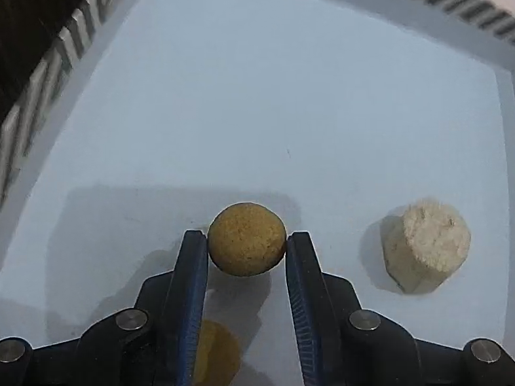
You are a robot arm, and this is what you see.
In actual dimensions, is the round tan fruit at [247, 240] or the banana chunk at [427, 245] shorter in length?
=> The round tan fruit
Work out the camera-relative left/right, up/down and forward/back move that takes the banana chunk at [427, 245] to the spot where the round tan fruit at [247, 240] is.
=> 6.4 centimeters left, 0.8 centimeters up, 1.8 centimeters back
